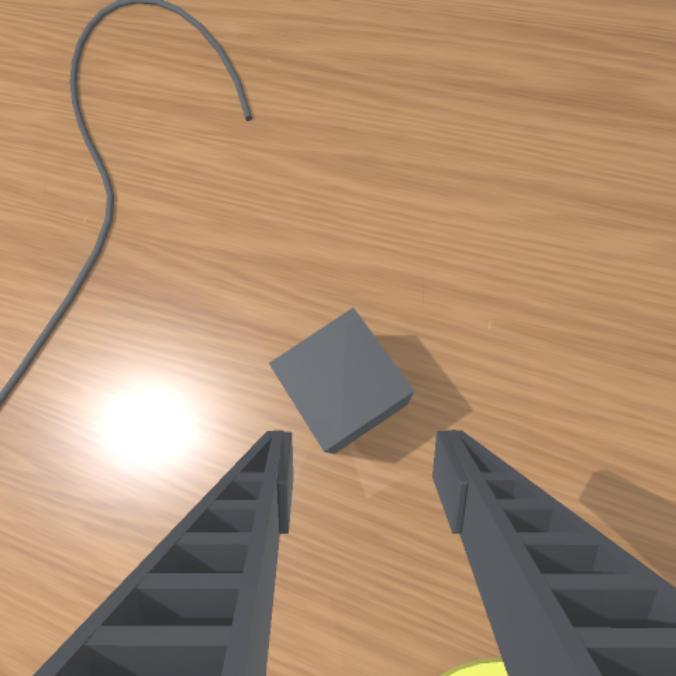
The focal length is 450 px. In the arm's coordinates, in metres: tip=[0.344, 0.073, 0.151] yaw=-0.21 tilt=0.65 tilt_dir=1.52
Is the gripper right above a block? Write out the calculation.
Block: at (342, 382)
Going straight down, the gripper lands at: (370, 459)
Error right in the picture ≈ -0.009 m
Error up in the picture ≈ 0.028 m
Picture right, in the arm's axes = (cos(yaw), sin(yaw)) = (cos(-0.21), sin(-0.21)) = (0.978, -0.208)
Picture up, in the arm's axes = (-sin(yaw), cos(yaw)) = (0.208, 0.978)
Move = error right × picture right + error up × picture up = -0.009 × (0.978, -0.208) + 0.028 × (0.208, 0.978) = (-0.003, 0.029) m
Goal = tip + move = (0.344, 0.073) + (-0.003, 0.029) = (0.341, 0.102) m
Distance to move = √((-0.003)² + 0.029²) = 0.029 m
Lined up (within 0.02 m)? 0.029 ≥ 0.02, so no
